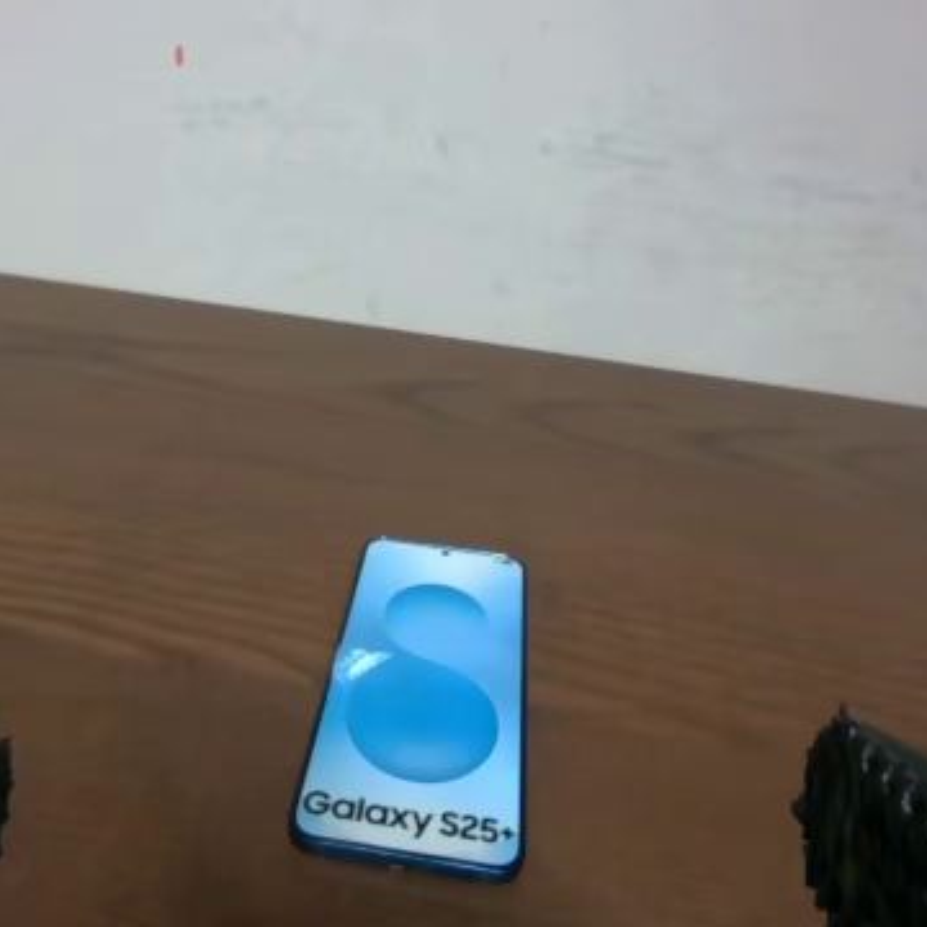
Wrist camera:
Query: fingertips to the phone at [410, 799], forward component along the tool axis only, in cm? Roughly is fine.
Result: 13 cm.
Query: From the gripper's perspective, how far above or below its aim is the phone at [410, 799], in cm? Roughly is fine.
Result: 15 cm down.
